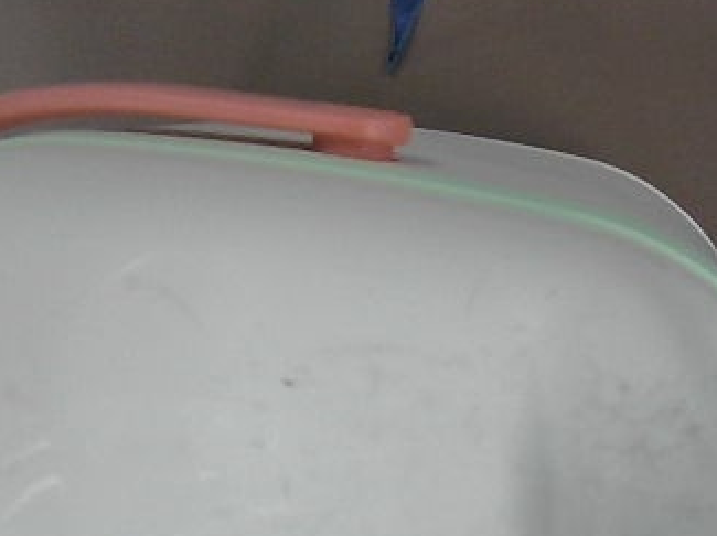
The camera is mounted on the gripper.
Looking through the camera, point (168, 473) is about 15.1 centimeters away.
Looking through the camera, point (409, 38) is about 31.0 centimeters away.
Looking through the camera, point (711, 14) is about 28.5 centimeters away.
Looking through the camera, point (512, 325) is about 13.9 centimeters away.
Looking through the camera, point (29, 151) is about 16.5 centimeters away.
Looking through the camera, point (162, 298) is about 15.1 centimeters away.
